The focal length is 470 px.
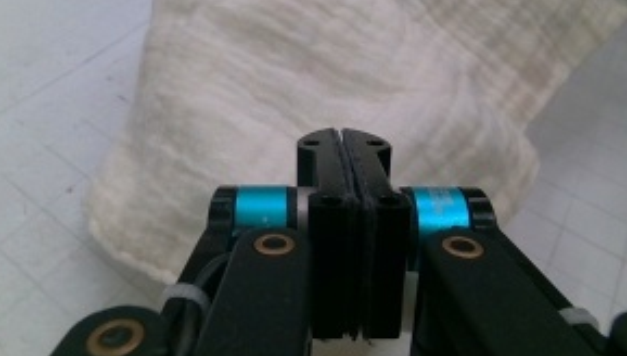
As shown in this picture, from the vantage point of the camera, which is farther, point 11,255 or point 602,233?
point 602,233

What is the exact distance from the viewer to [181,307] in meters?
0.065

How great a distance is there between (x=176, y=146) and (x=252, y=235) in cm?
6.9

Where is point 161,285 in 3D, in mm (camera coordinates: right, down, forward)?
(-53, 37, 163)

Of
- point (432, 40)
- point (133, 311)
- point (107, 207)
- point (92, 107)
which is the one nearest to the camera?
point (133, 311)

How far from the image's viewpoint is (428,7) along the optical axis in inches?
7.19

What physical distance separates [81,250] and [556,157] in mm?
205

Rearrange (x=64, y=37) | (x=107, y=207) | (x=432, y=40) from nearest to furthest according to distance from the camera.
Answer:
(x=107, y=207) → (x=432, y=40) → (x=64, y=37)

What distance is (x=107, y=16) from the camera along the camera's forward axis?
0.821ft

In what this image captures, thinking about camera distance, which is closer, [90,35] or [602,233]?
[602,233]

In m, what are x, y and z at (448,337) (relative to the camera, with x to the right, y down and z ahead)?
(0.019, 0.022, 0.069)

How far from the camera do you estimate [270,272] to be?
0.218 feet

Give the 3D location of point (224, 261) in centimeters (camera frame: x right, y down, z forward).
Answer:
(-1.4, 1.3, 7.7)

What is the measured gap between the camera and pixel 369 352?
15.8 centimetres

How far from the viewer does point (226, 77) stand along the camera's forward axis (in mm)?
153

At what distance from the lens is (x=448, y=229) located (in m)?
0.077

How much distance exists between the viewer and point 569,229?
19.6 centimetres

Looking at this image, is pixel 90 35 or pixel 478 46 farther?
pixel 90 35

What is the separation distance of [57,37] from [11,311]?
0.482 feet

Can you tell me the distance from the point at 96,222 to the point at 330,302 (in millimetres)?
99

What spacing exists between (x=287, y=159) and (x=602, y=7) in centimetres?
16.3

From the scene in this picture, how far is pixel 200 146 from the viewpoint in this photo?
0.133m
